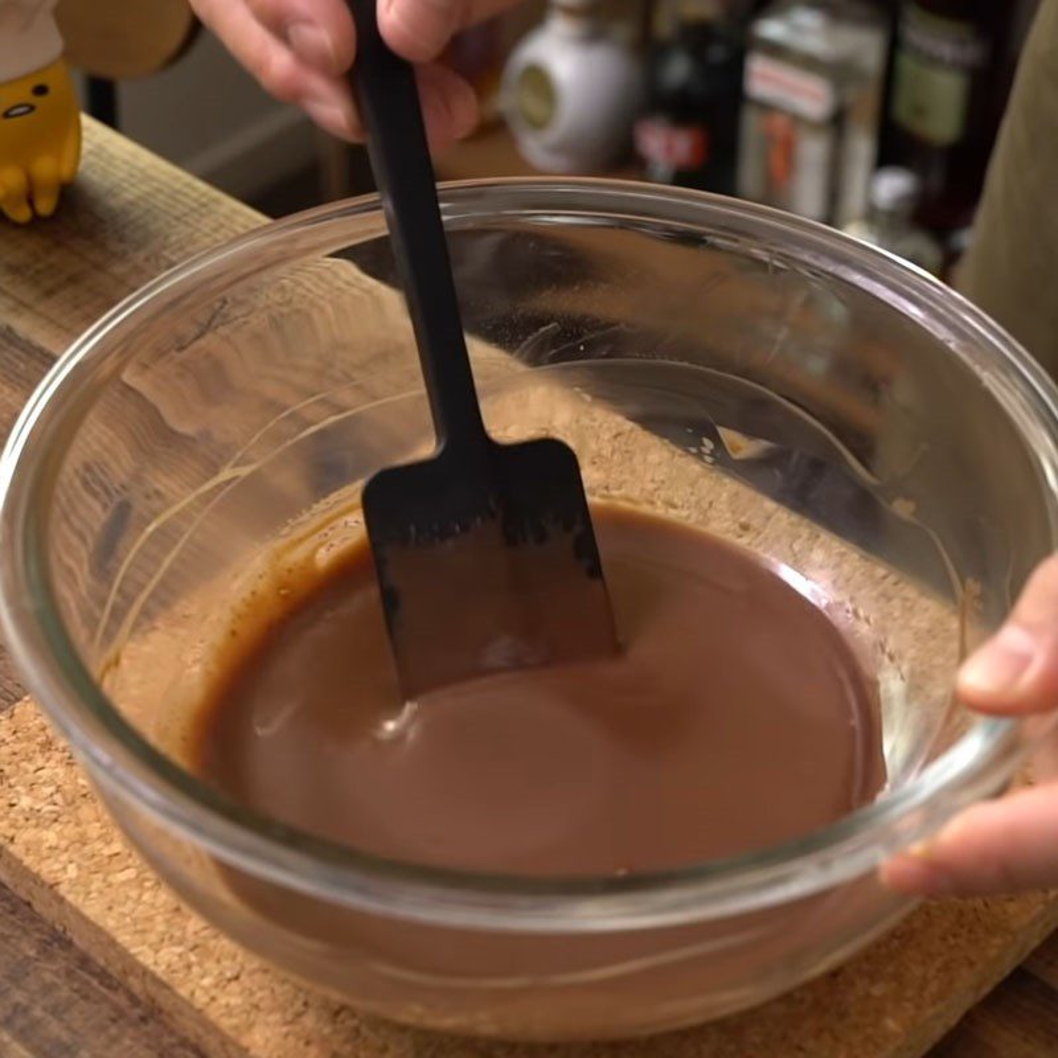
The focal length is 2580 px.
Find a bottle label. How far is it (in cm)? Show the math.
Position in the image: (790, 89)
Opposite edges: (746, 69), (836, 110)
Apparent size = sqrt((836 - 746)**2 + (110 - 69)**2) = 99 px
Actual size ~ 4.0 cm
Distance = focal length * actual size / apparent size = 2580 * 4.0 / 99 = 104.2 cm
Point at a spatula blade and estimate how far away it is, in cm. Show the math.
Position in the image: (488, 564)
Opposite edges: (396, 468), (578, 659)
Apparent size = sqrt((578 - 396)**2 + (659 - 468)**2) = 264 px
Actual size ~ 5.4 cm
Distance = focal length * actual size / apparent size = 2580 * 5.4 / 264 = 52.8 cm
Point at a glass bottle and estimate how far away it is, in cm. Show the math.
Position in the image: (898, 220)
Opposite edges: (874, 173), (931, 274)
Apparent size = sqrt((931 - 874)**2 + (274 - 173)**2) = 116 px
Actual size ~ 4.7 cm
Distance = focal length * actual size / apparent size = 2580 * 4.7 / 116 = 104.5 cm
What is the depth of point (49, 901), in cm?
50.9
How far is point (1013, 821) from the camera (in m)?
0.448
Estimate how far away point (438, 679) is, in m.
0.515
